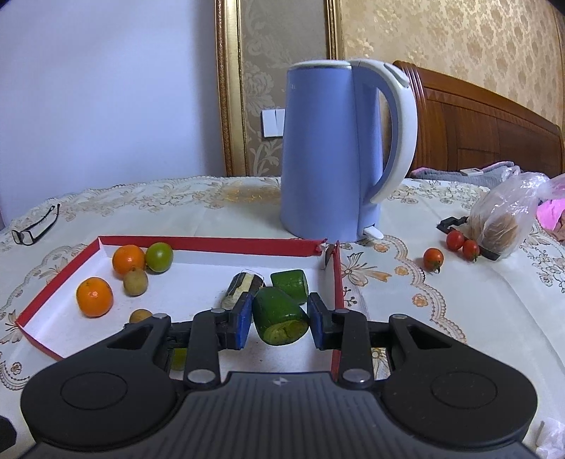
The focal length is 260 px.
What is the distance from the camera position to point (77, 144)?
0.770m

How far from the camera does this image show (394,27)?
2.334 ft

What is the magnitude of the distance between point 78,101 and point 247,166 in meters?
0.737

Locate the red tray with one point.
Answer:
(247, 242)

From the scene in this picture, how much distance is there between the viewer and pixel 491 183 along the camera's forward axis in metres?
0.826

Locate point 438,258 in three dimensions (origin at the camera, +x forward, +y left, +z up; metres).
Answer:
(0.269, -0.186, -0.027)

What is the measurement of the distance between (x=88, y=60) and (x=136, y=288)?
0.984 meters

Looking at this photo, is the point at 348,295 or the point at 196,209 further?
the point at 196,209

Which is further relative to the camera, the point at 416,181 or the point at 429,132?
the point at 429,132

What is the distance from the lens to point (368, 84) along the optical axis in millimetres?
247

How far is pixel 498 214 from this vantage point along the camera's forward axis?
9.46 inches

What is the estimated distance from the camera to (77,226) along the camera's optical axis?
422 millimetres

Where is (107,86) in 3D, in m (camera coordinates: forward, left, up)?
(0.700, 0.627, 0.544)

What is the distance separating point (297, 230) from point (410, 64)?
0.901m

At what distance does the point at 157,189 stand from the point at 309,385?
600 mm

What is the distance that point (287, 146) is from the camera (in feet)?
1.096

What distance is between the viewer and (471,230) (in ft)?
1.045

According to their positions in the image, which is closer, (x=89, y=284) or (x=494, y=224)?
(x=89, y=284)
